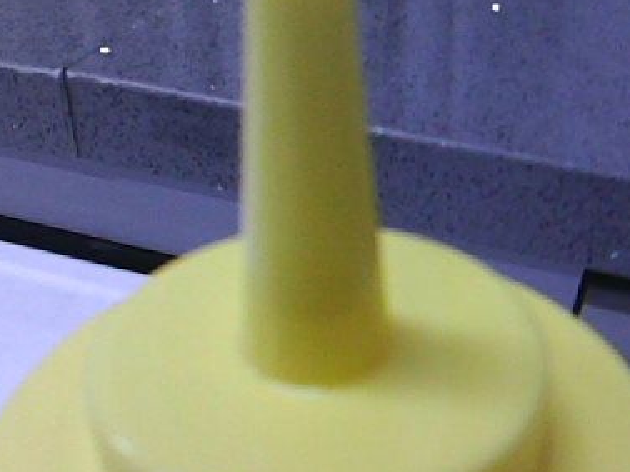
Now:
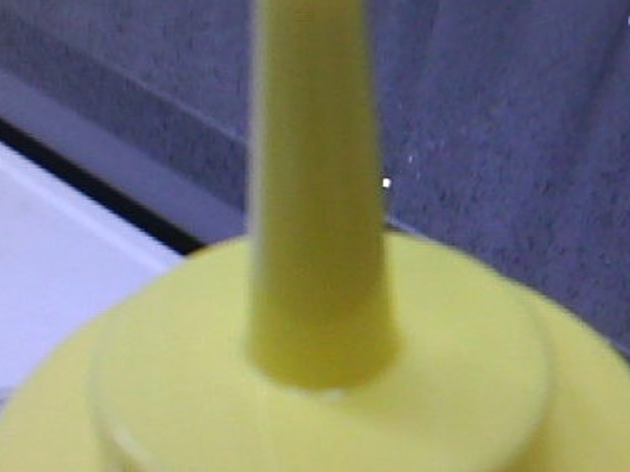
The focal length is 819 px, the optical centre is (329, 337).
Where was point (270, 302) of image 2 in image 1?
moved
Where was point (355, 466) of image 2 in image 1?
moved
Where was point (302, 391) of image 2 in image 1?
moved
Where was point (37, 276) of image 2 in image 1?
out of view
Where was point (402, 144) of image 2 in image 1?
[127, 18]
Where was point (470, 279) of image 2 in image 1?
moved
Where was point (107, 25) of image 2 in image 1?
out of view
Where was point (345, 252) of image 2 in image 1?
moved
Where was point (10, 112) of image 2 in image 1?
out of view
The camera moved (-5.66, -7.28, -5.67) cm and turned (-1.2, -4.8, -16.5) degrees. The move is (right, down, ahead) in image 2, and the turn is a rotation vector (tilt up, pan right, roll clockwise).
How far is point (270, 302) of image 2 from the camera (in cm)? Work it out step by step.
Same point in image 1: it moved, so can't triangulate
Depth by eye ≈ 6.0 cm
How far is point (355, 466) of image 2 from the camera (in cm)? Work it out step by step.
Same point in image 1: it moved, so can't triangulate
Depth by eye ≈ 5.4 cm
